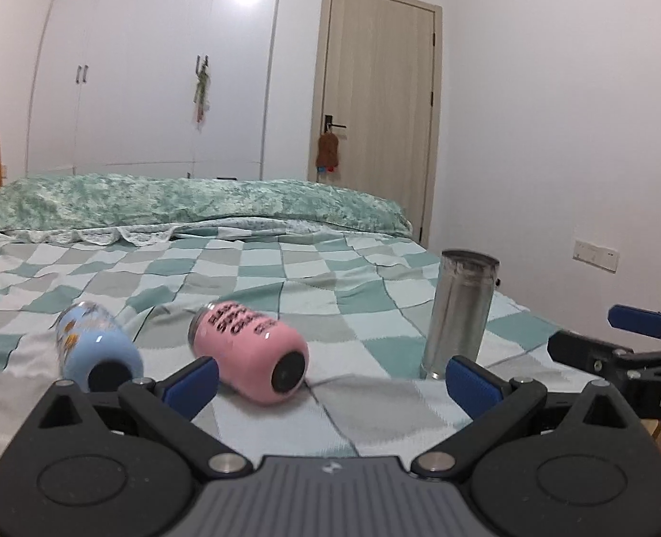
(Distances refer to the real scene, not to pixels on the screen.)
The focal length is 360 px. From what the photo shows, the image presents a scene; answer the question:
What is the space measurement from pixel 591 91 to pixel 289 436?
1.759 meters

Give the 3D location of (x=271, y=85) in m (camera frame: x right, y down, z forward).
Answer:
(-0.377, -1.163, 2.042)

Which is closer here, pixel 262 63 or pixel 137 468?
pixel 137 468

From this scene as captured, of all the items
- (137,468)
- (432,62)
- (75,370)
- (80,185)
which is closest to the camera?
(137,468)

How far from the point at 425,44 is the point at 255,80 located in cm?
126.8

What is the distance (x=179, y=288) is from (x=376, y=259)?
462 mm

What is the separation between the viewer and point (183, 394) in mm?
110

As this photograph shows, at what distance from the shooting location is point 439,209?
2.482 metres

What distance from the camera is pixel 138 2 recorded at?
1.628 meters

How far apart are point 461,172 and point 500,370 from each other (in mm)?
2080

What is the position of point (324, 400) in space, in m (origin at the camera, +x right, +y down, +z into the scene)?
(-0.007, 0.130, 0.338)

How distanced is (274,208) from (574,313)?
54.43 inches

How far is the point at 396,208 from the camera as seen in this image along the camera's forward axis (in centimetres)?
133.0

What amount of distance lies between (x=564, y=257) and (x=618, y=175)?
483 millimetres

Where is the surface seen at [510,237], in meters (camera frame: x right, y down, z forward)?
(0.999, -0.172, 1.804)

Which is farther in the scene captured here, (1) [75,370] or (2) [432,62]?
(2) [432,62]

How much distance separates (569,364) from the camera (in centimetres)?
15.9

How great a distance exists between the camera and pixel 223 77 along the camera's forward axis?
1949 millimetres

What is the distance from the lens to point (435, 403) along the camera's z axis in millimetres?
329

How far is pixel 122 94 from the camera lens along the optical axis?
1.808 meters

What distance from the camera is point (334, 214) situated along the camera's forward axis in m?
1.144

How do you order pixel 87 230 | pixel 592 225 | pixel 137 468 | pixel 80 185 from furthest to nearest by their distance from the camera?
pixel 592 225, pixel 80 185, pixel 87 230, pixel 137 468

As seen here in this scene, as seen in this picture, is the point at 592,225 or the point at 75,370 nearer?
the point at 75,370
